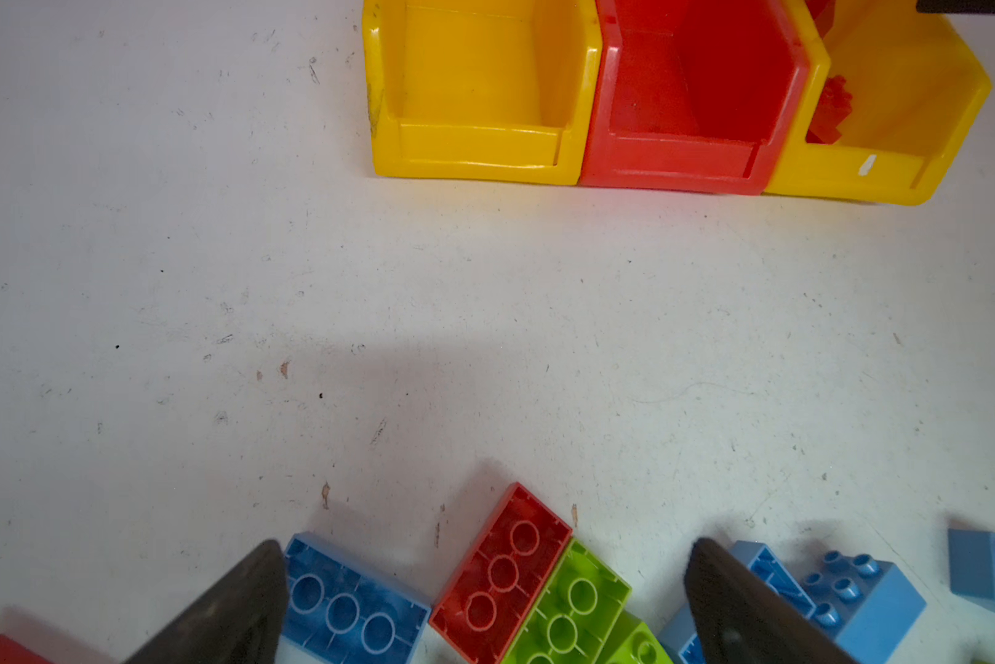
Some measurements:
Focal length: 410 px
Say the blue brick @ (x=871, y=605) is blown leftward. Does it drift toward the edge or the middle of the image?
the middle
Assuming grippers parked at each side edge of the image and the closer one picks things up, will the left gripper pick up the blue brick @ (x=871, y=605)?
no
